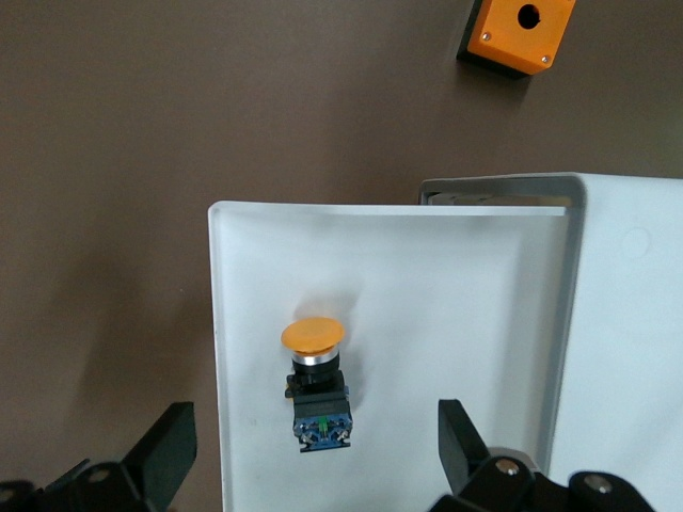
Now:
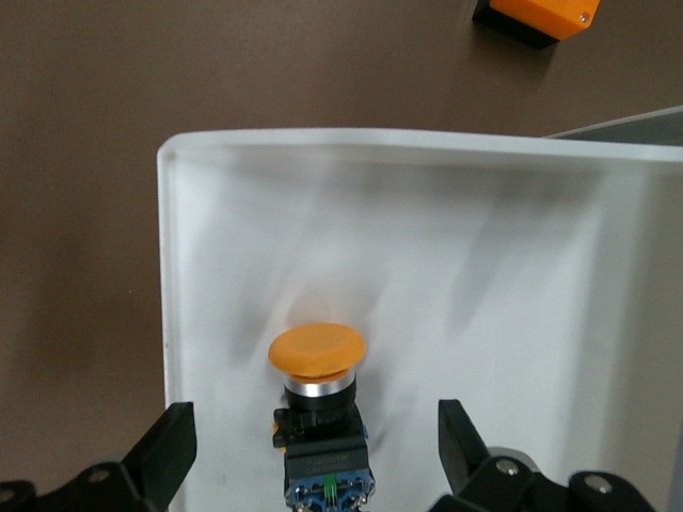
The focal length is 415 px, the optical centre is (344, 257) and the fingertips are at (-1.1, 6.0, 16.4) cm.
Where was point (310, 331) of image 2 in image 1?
[308, 322]
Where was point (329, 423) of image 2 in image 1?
[320, 383]
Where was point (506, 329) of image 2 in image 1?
[452, 321]
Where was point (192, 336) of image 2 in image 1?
[232, 326]
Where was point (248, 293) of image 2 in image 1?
[268, 297]
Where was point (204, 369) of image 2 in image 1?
[240, 348]
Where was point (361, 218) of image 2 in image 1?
[344, 247]
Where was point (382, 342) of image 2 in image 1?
[360, 329]
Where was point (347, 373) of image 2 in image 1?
[332, 349]
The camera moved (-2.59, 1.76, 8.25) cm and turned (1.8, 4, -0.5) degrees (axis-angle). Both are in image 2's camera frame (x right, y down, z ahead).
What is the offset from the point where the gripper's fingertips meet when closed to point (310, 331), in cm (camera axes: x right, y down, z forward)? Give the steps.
Same point in image 1: (308, 322)
Lens distortion: small
Without the rotation = (308, 322) rotated by (-1.8, -4, 0.5) degrees = (278, 336)
Disparity in x = 278 - 310 = -32 px
Pixels from centre = 278 - 344 = -66 px
Depth = (focal length * move right - pixels from centre * move ahead) / disparity = (415 * (-2.59) - (-66) * 8.25) / (-32) = (-1074.85 - (-544.5)) / (-32) = -530.35 / (-32) = 16.6 cm
Right of the camera = (x - centre x) * depth / focal length = (310 - 344) * 16.6 / 415 = -1.4 cm
Down from the camera = (y - centre y) * depth / focal length = (331 - 257) * 16.6 / 415 = 3.0 cm
Offset = (right, down, depth) - fingertips = (-1.4, 3.0, 16.6) - (-1.1, 6.0, 16.4) = (-0.3, -3.0, 0.2) cm
Between the fingers? no
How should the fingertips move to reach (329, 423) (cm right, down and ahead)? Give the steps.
Same point in image 1: (320, 383)
Lens distortion: small
Without the rotation = (320, 383) rotated by (-1.8, -4, 0.5) degrees = (289, 398)
Disparity in x = 289 - 329 = -40 px
Pixels from centre = 289 - 344 = -55 px
Depth = (focal length * move right - pixels from centre * move ahead) / disparity = (415 * (-2.59) - (-55) * 8.25) / (-40) = (-1074.85 - (-453.75)) / (-40) = -621.1 / (-40) = 15.5 cm
Right of the camera = (x - centre x) * depth / focal length = (329 - 344) * 15.5 / 415 = -0.6 cm
Down from the camera = (y - centre y) * depth / focal length = (423 - 257) * 15.5 / 415 = 6.2 cm
Offset = (right, down, depth) - fingertips = (-0.6, 6.2, 15.5) - (-1.1, 6.0, 16.4) = (0.5, 0.2, -0.9) cm
Between the fingers? yes
